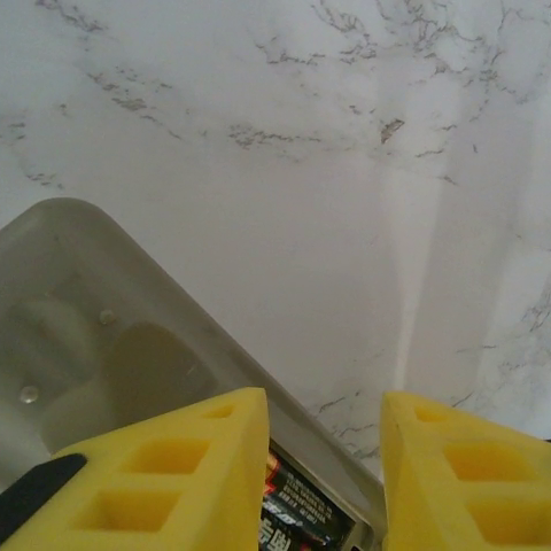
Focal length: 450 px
[request] Depth estimate for the dark battery seen at x=301, y=521, please. Report lengths in m. Just the number.
[reply] 0.106
[request] need to line up on the dark battery seen at x=301, y=521, how much each way
Report lengths in m.
[reply] 0.006 to the left, then 0.030 down
